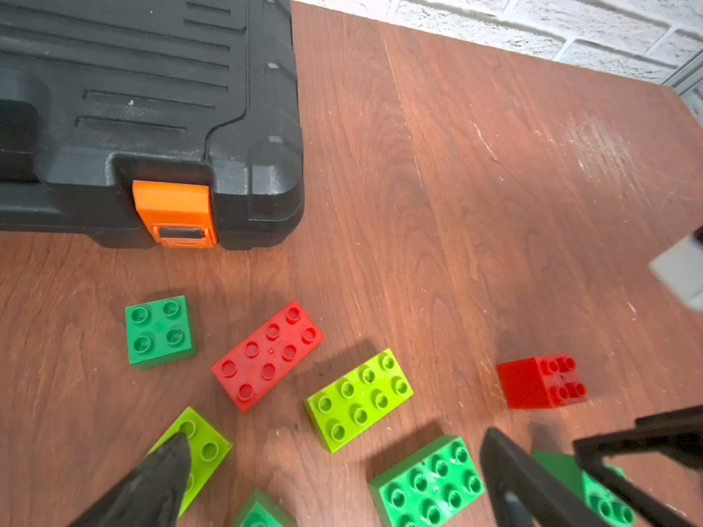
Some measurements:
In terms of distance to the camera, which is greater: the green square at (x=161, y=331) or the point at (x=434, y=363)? point at (x=434, y=363)
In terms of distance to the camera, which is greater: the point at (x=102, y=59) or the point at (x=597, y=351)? point at (x=597, y=351)
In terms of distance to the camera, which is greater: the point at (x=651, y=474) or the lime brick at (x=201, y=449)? point at (x=651, y=474)
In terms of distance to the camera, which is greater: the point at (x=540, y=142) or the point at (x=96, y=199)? point at (x=540, y=142)
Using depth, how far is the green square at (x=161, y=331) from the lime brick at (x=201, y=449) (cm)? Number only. 6.6
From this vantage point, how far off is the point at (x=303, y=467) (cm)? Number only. 17.7
